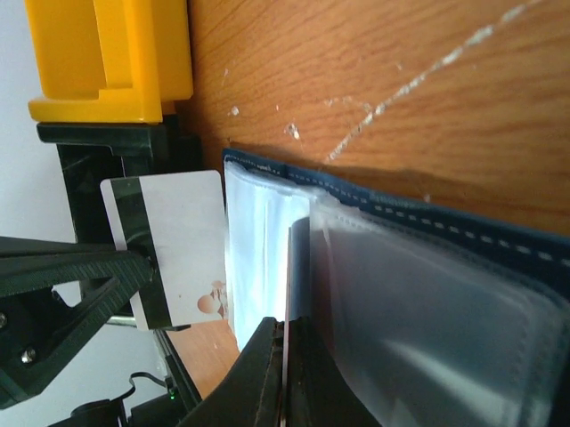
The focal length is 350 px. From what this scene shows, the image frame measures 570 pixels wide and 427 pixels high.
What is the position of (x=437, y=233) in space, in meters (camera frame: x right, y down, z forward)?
(0.032, 0.005, 0.074)

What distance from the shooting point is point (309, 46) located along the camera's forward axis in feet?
0.329

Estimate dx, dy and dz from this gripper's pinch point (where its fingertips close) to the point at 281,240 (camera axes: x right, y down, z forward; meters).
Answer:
(-0.002, -0.023, 0.022)

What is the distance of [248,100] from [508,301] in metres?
0.114

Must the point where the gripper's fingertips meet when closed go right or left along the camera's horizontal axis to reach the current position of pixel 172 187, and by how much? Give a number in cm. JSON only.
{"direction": "left", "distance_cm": 5.3}

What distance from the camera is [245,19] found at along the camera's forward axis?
13.1 cm

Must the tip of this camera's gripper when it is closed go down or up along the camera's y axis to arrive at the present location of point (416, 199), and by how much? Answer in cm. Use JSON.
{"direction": "up", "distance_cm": 3.5}

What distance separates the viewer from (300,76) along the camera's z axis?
0.350 feet

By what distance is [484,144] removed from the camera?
0.062m

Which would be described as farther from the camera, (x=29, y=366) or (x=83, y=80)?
(x=83, y=80)

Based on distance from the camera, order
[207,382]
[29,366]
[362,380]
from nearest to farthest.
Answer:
[362,380] < [29,366] < [207,382]

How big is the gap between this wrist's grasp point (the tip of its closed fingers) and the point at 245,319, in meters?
0.063

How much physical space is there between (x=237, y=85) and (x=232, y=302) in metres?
0.098

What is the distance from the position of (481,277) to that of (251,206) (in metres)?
0.084

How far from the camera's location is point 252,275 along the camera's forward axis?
0.462 ft

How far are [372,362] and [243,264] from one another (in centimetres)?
7.0

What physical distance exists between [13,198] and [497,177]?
72.0 centimetres

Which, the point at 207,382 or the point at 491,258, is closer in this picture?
the point at 491,258

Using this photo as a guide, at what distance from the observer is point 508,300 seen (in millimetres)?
60

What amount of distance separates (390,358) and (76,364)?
0.754m

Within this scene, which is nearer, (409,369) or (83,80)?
(409,369)

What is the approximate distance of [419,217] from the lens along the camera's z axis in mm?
77

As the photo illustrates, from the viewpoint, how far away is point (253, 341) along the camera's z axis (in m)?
0.074

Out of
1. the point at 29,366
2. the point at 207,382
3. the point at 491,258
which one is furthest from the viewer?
the point at 207,382

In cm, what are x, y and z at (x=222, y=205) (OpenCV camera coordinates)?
(-3.0, -0.3, 16.7)

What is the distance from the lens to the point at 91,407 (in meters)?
0.397

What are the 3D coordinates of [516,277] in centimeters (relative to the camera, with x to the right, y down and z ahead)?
(4.0, 1.2, 6.0)
